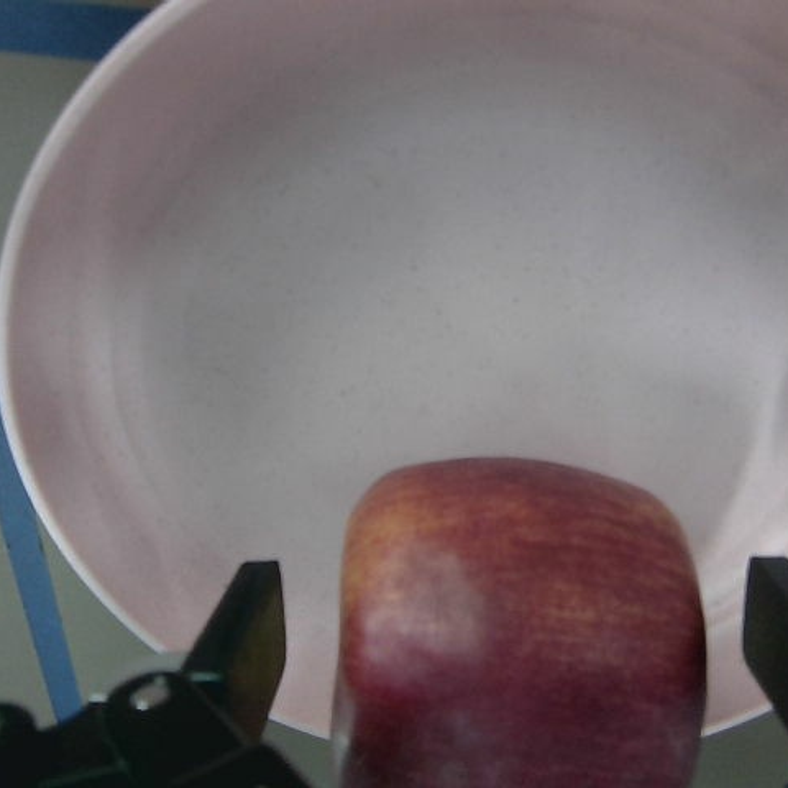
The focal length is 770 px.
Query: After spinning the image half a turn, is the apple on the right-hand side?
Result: no
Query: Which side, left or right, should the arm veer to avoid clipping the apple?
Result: left
